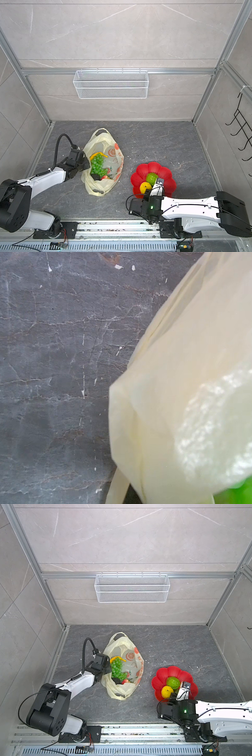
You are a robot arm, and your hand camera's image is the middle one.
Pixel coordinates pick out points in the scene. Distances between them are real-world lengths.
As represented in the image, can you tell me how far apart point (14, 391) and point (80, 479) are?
3.09 inches

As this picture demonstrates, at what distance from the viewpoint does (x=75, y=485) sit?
0.456 ft

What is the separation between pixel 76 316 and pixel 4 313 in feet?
0.174

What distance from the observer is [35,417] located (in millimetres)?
143

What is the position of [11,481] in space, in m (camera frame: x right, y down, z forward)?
(-0.077, 0.066, 0.137)

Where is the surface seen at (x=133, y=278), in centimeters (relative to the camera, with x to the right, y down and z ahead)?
(0.8, -8.9, 16.3)

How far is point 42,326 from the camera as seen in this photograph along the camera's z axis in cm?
15.2

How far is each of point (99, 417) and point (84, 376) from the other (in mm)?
32

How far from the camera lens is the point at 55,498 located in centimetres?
13.7

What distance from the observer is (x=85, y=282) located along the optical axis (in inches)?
6.27

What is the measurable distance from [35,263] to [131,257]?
85mm

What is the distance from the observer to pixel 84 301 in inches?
6.18

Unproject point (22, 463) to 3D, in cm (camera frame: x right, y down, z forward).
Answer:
(-7.1, 5.6, 13.9)

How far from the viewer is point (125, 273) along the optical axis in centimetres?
16.3

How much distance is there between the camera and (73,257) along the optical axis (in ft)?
0.529

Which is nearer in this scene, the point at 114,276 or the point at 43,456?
the point at 43,456

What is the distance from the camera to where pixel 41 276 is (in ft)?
0.515

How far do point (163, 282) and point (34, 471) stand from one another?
0.183m

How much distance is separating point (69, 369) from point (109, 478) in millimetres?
85

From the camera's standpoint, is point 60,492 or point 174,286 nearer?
point 60,492

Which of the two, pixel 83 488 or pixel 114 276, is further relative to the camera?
pixel 114 276
